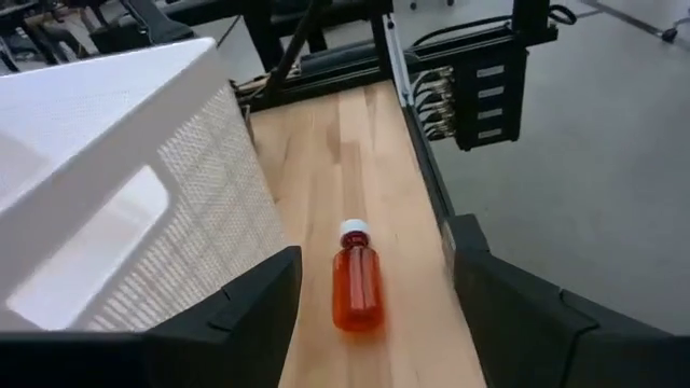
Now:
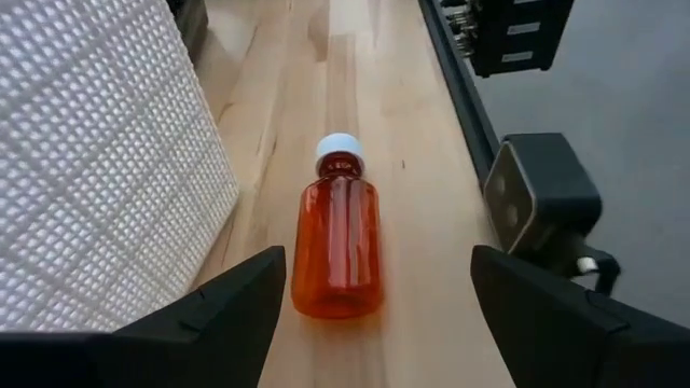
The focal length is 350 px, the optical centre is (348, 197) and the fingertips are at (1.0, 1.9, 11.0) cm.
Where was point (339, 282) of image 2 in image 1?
[358, 308]
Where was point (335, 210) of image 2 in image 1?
[353, 266]
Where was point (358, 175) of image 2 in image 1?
[366, 244]
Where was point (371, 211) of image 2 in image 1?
[374, 265]
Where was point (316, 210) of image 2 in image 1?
[342, 267]
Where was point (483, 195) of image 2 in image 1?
[442, 253]
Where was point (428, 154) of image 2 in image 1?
[411, 227]
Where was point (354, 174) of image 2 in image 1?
[364, 244]
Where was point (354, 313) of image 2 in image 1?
[369, 326]
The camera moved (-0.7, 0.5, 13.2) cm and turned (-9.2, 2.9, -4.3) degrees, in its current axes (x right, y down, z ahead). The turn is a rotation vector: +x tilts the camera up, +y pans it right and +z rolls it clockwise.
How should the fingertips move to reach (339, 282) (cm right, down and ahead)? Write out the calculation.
Same point in image 1: (358, 308)
Lens distortion: small
Corrected for the turn = (358, 308) rotated by (9.2, -2.9, 4.3) degrees = (334, 248)
Shift in y = 248 - 282 = -34 px
Pixels from centre = 248 - 197 = 51 px
Depth = (focal length × move down - pixels from centre × move ahead) / shift = (350 × 0.5 - 51 × 13.2) / (-34) = (175 - 673.2) / (-34) = -498.2 / (-34) = 14.7 cm
Right of the camera = (x - centre x) × depth / focal length = (339 - 348) × 14.7 / 350 = -0.4 cm
Down from the camera = (y - centre y) × depth / focal length = (282 - 197) × 14.7 / 350 = 3.6 cm
From the fingertips = (right, down, depth) - fingertips = (-0.4, 3.6, 14.7) - (1.0, 1.9, 11.0) = (-1.4, 1.7, 3.7) cm
Would the fingertips close on that exact spot? no
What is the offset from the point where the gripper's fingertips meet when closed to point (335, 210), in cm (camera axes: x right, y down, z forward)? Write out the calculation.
Same point in image 1: (353, 266)
Lens distortion: small
Corrected for the turn = (353, 266) rotated by (9.2, -2.9, 4.3) degrees = (332, 209)
Shift in x = 332 - 335 = -3 px, too small to triangulate
Estimated depth ≈ 17.3 cm
Right of the camera = (x - centre x) × depth / focal length = (335 - 348) × 17.3 / 350 = -0.6 cm
Down from the camera = (y - centre y) × depth / focal length = (210 - 197) × 17.3 / 350 = 0.6 cm
From the fingertips = (right, down, depth) - fingertips = (-0.6, 0.6, 17.3) - (1.0, 1.9, 11.0) = (-1.6, -1.3, 6.3) cm
Would the fingertips close on that exact spot? no
